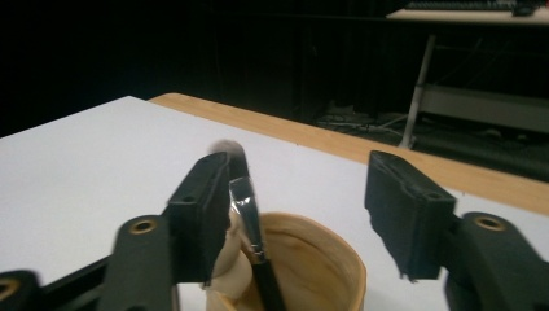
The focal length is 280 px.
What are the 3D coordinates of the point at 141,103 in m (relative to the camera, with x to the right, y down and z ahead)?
(-0.254, -0.103, 0.540)

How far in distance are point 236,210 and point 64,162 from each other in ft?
1.18

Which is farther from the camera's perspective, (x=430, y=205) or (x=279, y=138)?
(x=279, y=138)

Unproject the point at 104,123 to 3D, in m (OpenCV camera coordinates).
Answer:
(-0.281, -0.054, 0.464)

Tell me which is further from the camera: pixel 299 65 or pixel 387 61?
pixel 387 61

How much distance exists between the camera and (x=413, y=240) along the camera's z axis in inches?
2.87

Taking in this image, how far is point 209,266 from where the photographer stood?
0.245ft

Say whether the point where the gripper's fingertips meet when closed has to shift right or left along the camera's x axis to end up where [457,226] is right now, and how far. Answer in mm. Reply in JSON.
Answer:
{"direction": "right", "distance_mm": 35}

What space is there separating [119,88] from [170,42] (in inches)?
11.79

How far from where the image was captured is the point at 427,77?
1.50 m

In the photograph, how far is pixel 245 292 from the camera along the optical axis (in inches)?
5.04

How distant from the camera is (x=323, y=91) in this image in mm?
1889

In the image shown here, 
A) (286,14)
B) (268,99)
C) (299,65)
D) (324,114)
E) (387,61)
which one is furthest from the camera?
(324,114)

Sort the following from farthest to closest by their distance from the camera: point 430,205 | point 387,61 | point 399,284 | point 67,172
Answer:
point 387,61 → point 67,172 → point 399,284 → point 430,205

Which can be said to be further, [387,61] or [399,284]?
[387,61]

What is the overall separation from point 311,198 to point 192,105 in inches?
14.84

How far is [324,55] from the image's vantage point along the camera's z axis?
1.71 metres

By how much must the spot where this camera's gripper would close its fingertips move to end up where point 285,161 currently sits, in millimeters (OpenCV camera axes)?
(6, -2, 243)

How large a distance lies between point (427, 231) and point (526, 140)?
215.6 centimetres

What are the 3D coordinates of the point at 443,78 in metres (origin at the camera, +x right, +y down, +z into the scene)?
(0.897, -0.411, 1.472)

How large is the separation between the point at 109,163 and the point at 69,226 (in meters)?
0.11

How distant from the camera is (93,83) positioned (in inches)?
36.84

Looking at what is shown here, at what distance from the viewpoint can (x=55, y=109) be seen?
2.816 ft

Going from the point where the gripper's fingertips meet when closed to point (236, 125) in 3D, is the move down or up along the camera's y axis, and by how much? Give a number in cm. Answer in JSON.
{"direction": "up", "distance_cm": 6.2}

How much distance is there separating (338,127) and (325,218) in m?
1.75

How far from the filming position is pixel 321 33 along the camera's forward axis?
1588mm

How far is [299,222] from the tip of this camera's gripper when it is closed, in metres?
0.06
